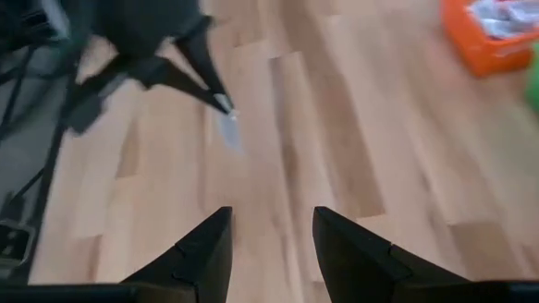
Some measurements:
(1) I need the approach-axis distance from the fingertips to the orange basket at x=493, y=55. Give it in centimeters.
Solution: Around 19.5 centimeters to go.
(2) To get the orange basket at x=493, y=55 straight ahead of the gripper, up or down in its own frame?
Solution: The gripper should go up.
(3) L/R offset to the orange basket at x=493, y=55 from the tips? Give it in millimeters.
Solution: Probably 213 millimeters right.
